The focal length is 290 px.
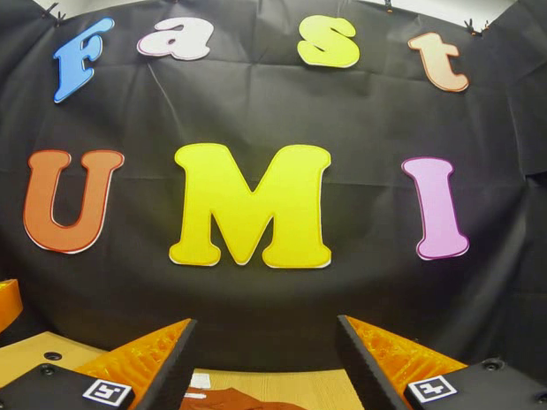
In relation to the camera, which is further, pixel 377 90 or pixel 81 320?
pixel 377 90

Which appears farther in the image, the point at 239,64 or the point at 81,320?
the point at 239,64

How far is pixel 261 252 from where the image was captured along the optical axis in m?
0.60

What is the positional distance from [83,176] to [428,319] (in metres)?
1.00

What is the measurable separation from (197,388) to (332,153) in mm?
717

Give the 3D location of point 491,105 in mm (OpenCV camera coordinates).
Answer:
(764, -383, 704)

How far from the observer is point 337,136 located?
2.193ft

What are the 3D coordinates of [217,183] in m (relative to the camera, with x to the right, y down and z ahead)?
(-0.125, -0.055, 0.621)

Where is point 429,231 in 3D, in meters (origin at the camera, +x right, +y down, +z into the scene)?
(0.389, 0.079, 0.627)

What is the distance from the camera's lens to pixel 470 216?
63.9 centimetres

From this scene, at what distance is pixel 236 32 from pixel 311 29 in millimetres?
245

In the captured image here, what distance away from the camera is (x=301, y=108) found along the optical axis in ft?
2.25

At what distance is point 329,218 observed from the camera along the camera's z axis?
2.031ft

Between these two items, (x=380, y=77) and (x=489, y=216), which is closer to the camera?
(x=489, y=216)

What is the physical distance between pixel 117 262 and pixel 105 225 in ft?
0.34

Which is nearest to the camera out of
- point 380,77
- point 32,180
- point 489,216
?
point 32,180

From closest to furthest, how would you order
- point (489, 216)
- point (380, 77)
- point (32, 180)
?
point (32, 180) < point (489, 216) < point (380, 77)

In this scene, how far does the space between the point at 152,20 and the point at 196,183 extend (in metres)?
0.70

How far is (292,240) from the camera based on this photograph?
60.6 centimetres

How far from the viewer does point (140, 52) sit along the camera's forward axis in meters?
0.67

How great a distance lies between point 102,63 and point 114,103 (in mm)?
212

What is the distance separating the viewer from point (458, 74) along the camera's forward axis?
734mm

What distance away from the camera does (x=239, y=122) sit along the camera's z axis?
2.164ft
